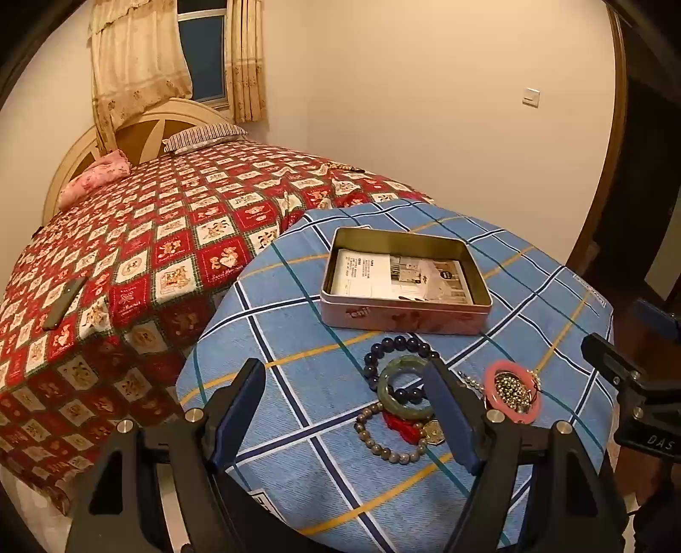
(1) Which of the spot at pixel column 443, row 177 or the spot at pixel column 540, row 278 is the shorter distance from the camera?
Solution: Pretty sure it's the spot at pixel column 540, row 278.
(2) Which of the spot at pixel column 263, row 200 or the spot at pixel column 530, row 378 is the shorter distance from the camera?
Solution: Pretty sure it's the spot at pixel column 530, row 378.
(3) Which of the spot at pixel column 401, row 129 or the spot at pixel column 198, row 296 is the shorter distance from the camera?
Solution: Pretty sure it's the spot at pixel column 198, row 296.
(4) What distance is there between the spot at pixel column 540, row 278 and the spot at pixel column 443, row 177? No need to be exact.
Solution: My estimate is 122 cm.
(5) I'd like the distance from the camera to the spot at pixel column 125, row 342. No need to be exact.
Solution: 33 cm from the camera.
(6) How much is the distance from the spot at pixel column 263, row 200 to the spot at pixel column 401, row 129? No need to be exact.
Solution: approx 132 cm
